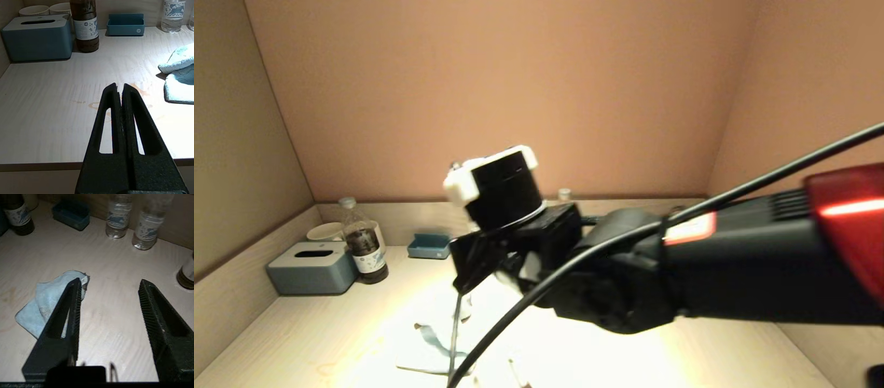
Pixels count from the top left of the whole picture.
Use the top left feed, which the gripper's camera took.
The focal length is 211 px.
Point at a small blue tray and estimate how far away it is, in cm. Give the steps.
Location: (125, 24)
Edges: (107, 24), (144, 24)
Size in the image = 144 - 107 = 37 px
True size ≈ 11.7 cm
Distance = focal length · true size / size in the image = 211 · 11.7 / 37 = 66.7 cm
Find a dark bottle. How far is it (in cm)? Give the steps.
Location: (86, 18)
Edges: (73, 17), (96, 14)
Size in the image = √((96 - 73)² + (17 - 14)²) = 23 px
True size ≈ 6.0 cm
Distance = focal length · true size / size in the image = 211 · 6.0 / 23 = 55.0 cm
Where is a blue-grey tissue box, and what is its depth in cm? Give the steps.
Location: (37, 38)
Edges: (2, 40), (71, 36)
Size in the image = √((71 - 2)² + (40 - 36)²) = 69 px
True size ≈ 17.1 cm
Distance = focal length · true size / size in the image = 211 · 17.1 / 69 = 52.3 cm
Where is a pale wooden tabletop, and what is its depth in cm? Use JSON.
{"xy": [48, 115], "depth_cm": 39.9}
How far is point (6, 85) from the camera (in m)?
0.48
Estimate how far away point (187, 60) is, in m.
0.41
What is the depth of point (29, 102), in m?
0.43
